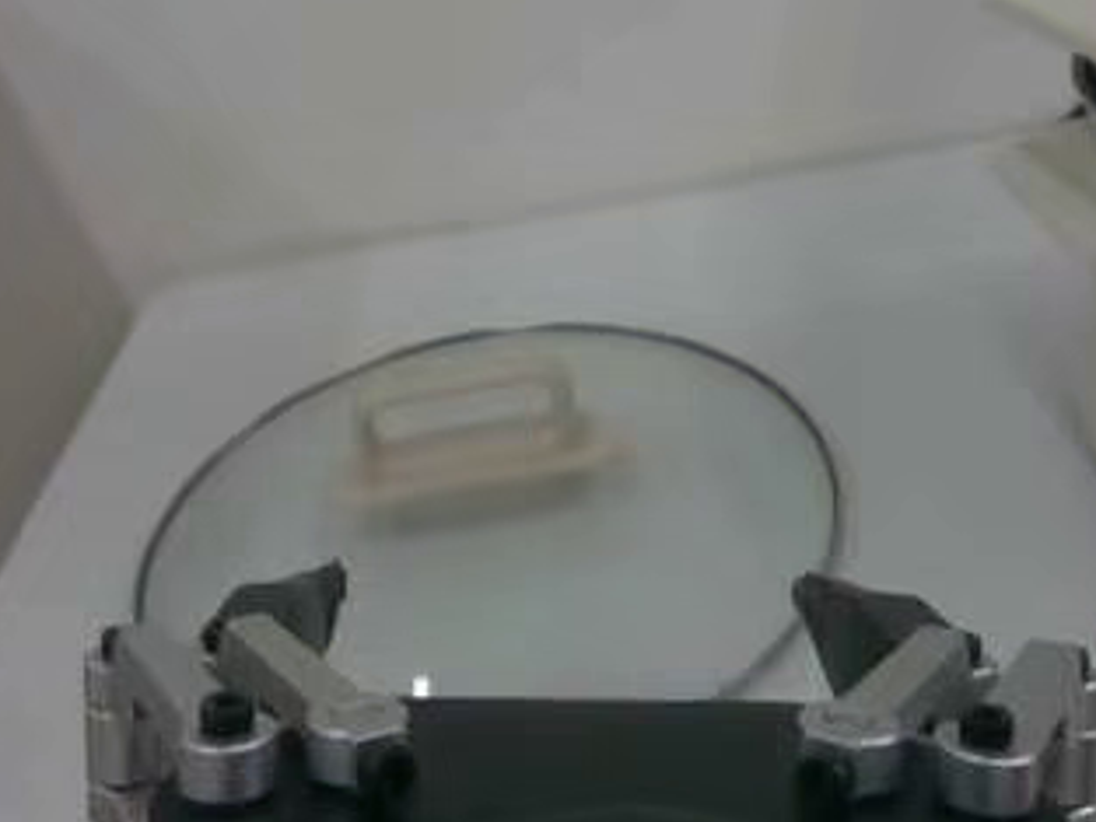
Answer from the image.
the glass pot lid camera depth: 0.459 meters
